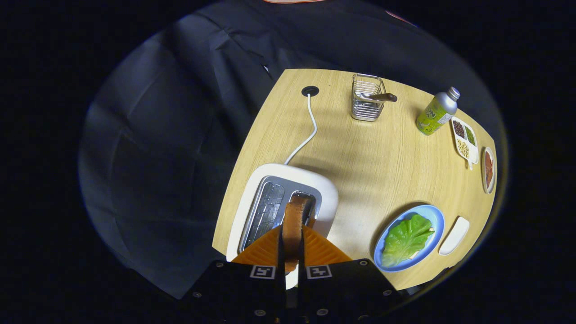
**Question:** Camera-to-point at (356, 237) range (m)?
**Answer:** 0.284 m, roughly.

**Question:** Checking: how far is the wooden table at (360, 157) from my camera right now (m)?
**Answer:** It's about 0.329 m away.

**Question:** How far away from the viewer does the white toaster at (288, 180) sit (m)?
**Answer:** Roughly 0.194 m from the viewpoint.

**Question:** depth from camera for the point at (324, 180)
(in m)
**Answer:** The point at (324, 180) sits about 0.179 m away.

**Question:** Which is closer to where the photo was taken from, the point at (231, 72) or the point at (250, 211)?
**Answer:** The point at (250, 211), I think.

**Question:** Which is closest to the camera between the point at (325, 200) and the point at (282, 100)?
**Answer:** The point at (325, 200) is the nearer one.

